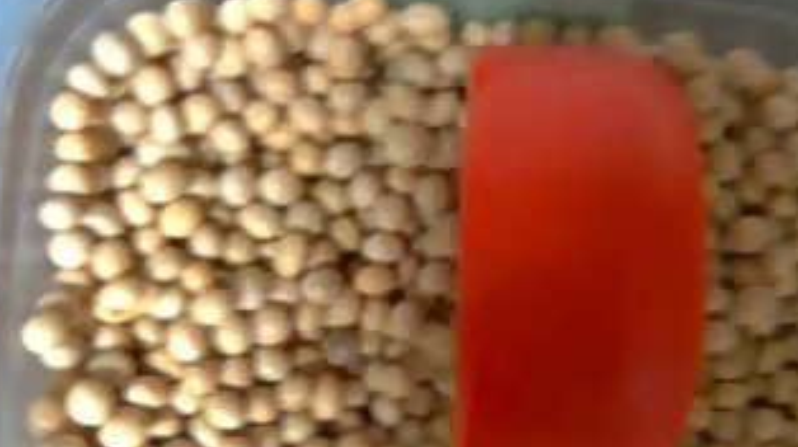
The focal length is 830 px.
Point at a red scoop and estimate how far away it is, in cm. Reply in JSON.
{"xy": [583, 278], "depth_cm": 9.6}
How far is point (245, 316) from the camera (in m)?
0.13
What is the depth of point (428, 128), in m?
0.13
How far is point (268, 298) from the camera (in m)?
0.13
